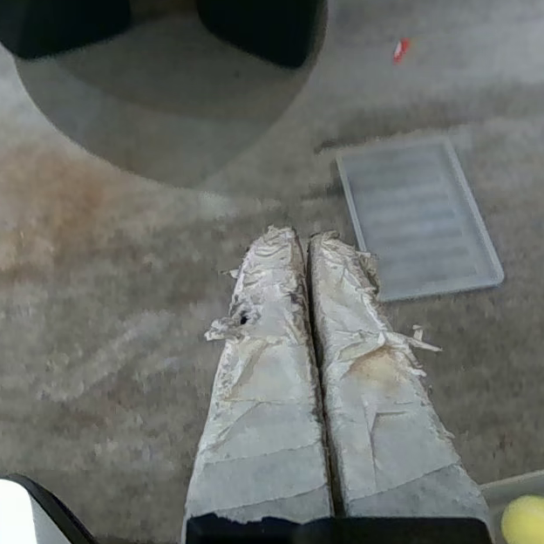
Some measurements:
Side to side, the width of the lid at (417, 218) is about 18.6 cm.
